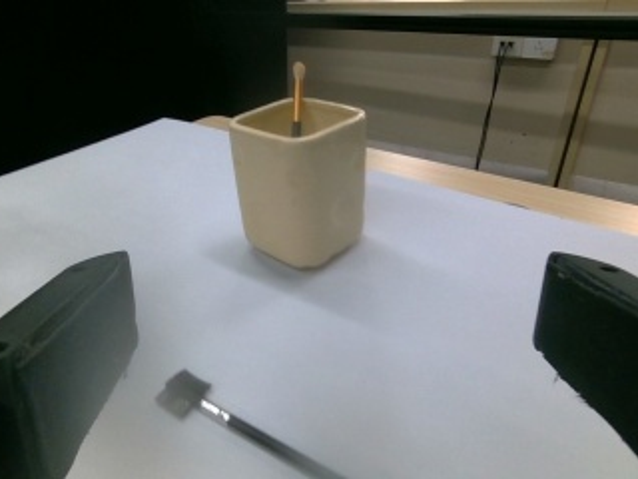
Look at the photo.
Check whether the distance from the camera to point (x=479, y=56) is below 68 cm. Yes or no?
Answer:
no
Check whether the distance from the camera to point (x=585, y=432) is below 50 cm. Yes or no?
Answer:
yes
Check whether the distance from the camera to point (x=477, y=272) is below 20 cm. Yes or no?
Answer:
no
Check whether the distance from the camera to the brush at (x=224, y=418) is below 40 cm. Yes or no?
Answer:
yes
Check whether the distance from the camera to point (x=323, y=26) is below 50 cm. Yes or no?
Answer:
no
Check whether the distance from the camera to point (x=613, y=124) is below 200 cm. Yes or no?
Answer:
yes
